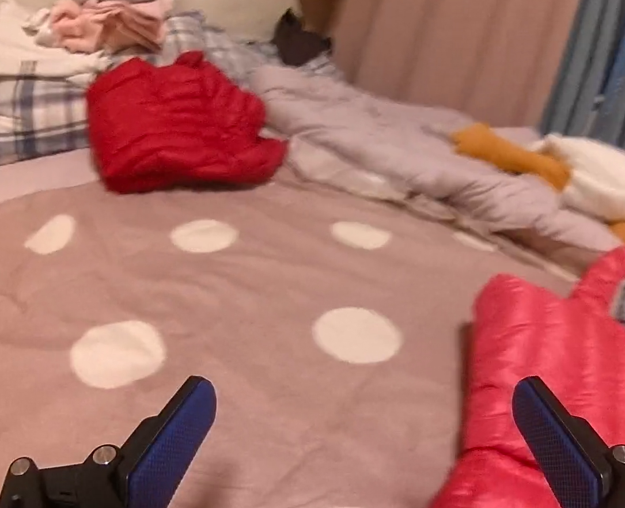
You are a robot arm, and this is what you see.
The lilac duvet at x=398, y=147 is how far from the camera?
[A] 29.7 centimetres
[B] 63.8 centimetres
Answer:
B
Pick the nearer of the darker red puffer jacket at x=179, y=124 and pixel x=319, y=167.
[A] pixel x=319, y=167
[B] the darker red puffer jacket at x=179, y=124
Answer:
B
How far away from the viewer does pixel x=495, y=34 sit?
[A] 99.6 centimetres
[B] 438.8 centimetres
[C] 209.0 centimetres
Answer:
A
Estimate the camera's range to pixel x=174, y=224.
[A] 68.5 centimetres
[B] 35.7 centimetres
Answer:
B
